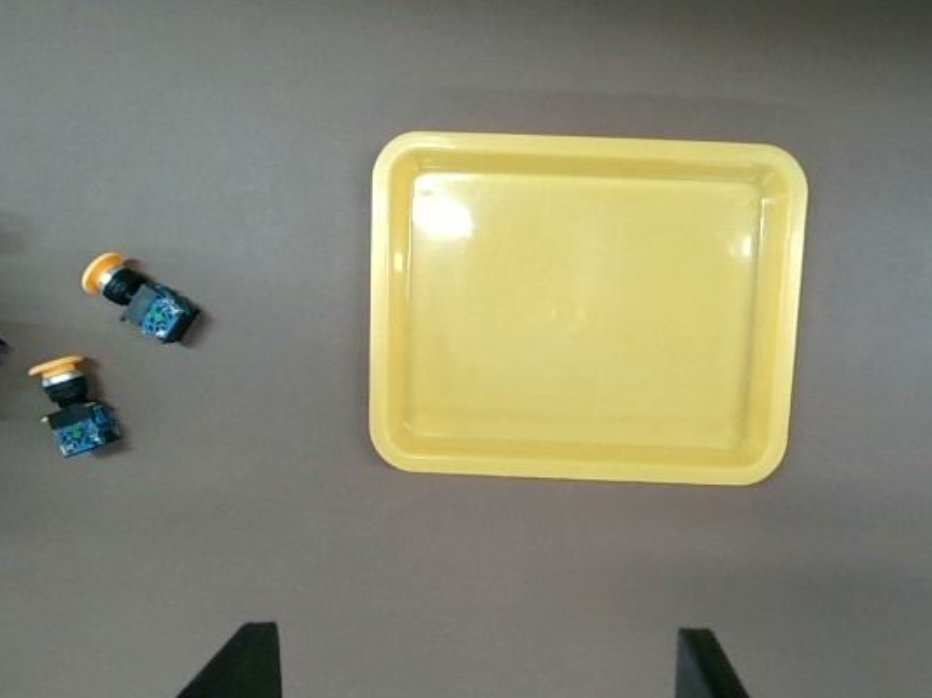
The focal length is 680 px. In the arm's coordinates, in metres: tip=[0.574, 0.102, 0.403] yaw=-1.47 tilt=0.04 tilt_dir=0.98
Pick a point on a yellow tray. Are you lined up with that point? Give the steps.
Yellow tray: pixel (584, 296)
Going straight down, the gripper lands at: (528, 424)
Error right in the picture ≈ 0.048 m
Error up in the picture ≈ 0.106 m
Picture right, in the arm's axes = (cos(yaw), sin(yaw)) = (cos(-1.47), sin(-1.47)) = (0.101, -0.995)
Picture up, in the arm's axes = (-sin(yaw), cos(yaw)) = (0.995, 0.101)
Move = error right × picture right + error up × picture up = 0.048 × (0.101, -0.995) + 0.106 × (0.995, 0.101) = (0.110, -0.037) m
Target = tip + move = (0.574, 0.102) + (0.110, -0.037) = (0.684, 0.065) m
Length of the move = √(0.110² + (-0.037)²) = 0.116 m
Lined up (within 0.02 m)? 0.116 ≥ 0.02, so no
